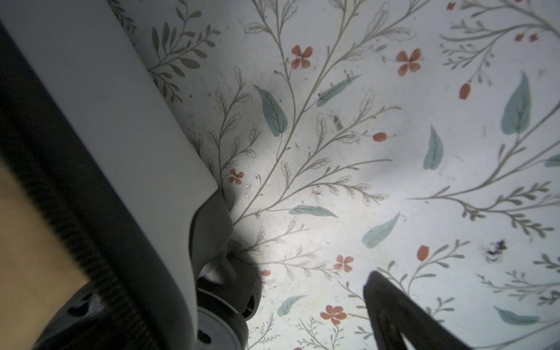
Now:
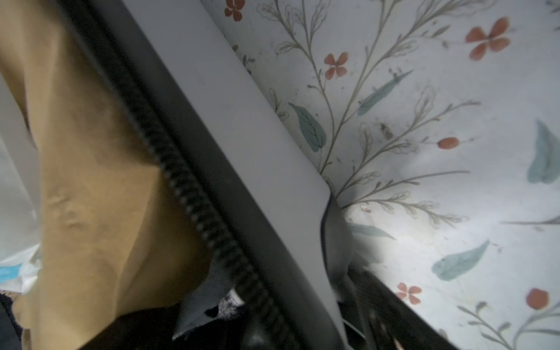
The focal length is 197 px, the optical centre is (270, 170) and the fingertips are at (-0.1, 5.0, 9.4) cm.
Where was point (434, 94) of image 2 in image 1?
[373, 97]
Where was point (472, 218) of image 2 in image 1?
[390, 196]
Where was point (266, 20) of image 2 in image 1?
out of view
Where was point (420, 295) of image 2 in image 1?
[352, 264]
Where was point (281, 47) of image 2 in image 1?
[251, 26]
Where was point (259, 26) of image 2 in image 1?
out of view
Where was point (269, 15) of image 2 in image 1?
out of view
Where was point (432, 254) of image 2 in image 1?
[363, 227]
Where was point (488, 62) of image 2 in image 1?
[408, 78]
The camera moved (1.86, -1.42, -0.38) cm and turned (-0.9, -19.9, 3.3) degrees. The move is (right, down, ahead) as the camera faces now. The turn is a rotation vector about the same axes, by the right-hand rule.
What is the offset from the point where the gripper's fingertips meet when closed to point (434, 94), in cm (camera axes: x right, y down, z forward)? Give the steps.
In image 1: (373, 97)
Lens distortion: small
Without the rotation = (373, 97) rotated by (0.9, 19.9, -3.3) degrees = (480, 60)
Parallax in x = 480 - 434 = 46 px
Pixels from centre = 480 - 270 = 210 px
Depth = (focal length * move right - pixels from centre * move ahead) / parallax = (197 * 1.86 - 210 * (-0.38)) / 46 = (366.42 - (-79.8)) / 46 = 446.22 / 46 = 9.7 cm
Right of the camera: about 8.2 cm
Down from the camera: about -3.5 cm
Offset = (right, down, depth) - fingertips = (8.2, -3.5, 9.7) - (-0.1, 5.0, 9.4) = (8.3, -8.5, 0.3) cm
Between the fingers? no
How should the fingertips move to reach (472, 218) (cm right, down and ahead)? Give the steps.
In image 1: (390, 196)
Lens distortion: small
Without the rotation = (390, 196) rotated by (0.9, 19.9, -3.3) degrees = (517, 190)
Parallax in x = 517 - 472 = 45 px
Pixels from centre = 517 - 270 = 247 px
Depth = (focal length * move right - pixels from centre * move ahead) / parallax = (197 * 1.86 - 247 * (-0.38)) / 45 = (366.42 - (-93.86)) / 45 = 460.28 / 45 = 10.2 cm
Right of the camera: about 10.6 cm
Down from the camera: about 2.3 cm
Offset = (right, down, depth) - fingertips = (10.6, 2.3, 10.2) - (-0.1, 5.0, 9.4) = (10.7, -2.7, 0.8) cm
Between the fingers? no
